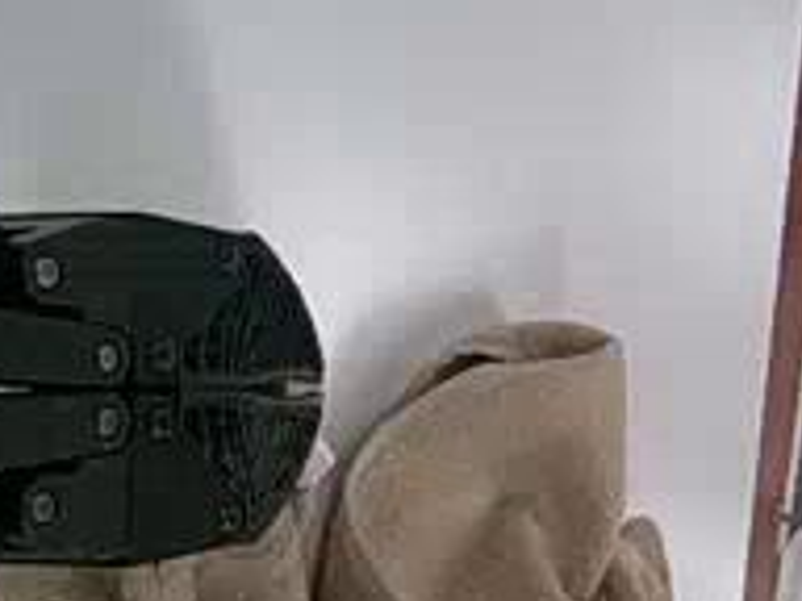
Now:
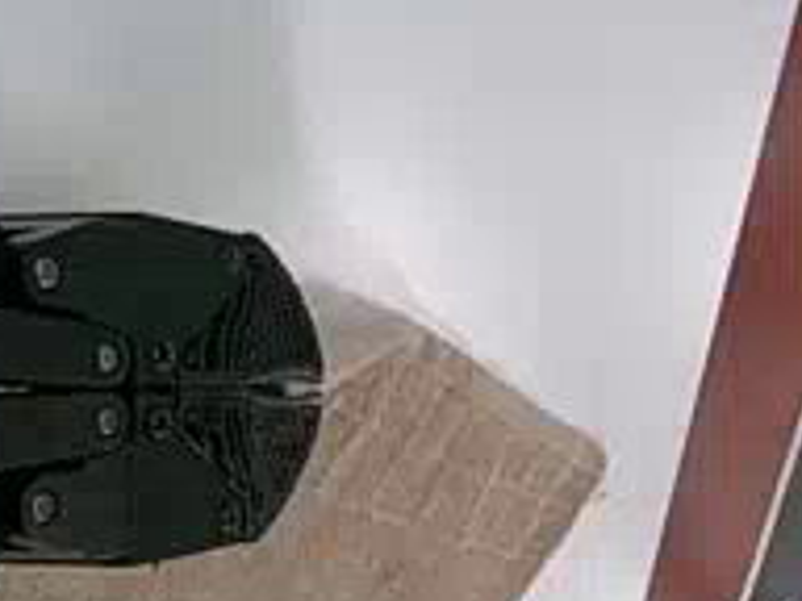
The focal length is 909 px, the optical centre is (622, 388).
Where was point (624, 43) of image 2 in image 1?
out of view
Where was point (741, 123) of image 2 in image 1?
out of view
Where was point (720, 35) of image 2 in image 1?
out of view
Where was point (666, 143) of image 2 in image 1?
out of view
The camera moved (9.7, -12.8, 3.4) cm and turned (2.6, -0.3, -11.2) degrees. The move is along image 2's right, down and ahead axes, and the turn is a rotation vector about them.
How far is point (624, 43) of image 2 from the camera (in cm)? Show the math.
In image 1: out of view, so can't triangulate
Estimated depth ~ 37.1 cm
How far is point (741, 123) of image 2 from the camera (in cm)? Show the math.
In image 1: out of view, so can't triangulate
Estimated depth ~ 45.9 cm
